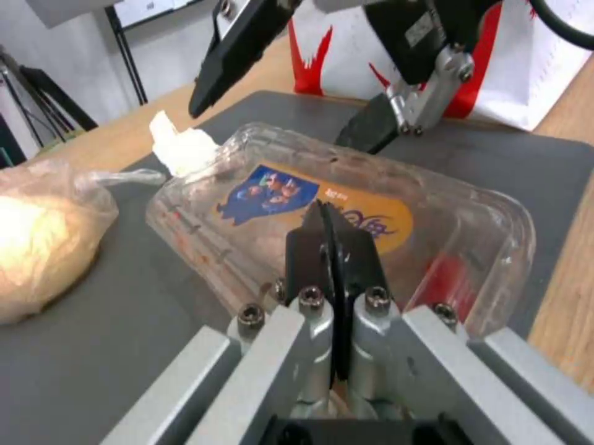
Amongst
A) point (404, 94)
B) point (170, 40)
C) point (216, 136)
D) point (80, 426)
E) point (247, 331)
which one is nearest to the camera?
point (247, 331)

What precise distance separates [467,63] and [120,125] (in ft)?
1.778

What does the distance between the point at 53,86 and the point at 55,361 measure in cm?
231.0

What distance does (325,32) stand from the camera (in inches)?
12.10

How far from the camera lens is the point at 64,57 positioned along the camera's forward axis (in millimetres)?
2328

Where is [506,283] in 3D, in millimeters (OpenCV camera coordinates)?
(110, 24, 157)

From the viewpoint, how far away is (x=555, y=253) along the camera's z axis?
6.15 inches

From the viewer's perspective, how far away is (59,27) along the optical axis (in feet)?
7.402

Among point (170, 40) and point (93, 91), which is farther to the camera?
point (170, 40)

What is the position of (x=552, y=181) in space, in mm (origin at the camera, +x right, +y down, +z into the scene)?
(166, -21, 193)

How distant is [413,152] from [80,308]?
10.31 inches

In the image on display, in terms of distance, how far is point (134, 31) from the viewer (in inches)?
103.50

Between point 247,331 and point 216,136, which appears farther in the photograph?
point 216,136

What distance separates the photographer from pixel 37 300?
7.73 inches

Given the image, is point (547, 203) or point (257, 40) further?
point (547, 203)

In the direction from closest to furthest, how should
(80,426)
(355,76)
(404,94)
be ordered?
(80,426) → (404,94) → (355,76)

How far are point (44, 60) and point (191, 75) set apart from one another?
1.167 metres

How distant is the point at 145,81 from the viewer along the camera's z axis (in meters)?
2.783

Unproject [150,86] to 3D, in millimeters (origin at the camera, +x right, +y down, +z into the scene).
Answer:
(-1377, -976, 2827)

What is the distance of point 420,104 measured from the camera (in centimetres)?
16.6

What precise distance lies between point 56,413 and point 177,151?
0.165 metres

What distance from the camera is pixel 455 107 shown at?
0.255 metres

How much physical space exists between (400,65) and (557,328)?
11.4 cm
